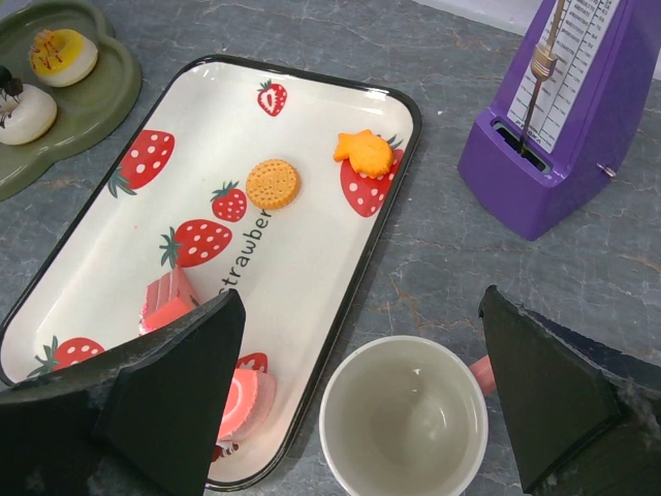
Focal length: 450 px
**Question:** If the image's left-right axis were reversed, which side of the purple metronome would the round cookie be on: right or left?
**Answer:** right

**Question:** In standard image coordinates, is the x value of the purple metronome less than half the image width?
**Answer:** no

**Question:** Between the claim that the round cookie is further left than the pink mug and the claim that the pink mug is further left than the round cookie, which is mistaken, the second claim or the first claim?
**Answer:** the second claim

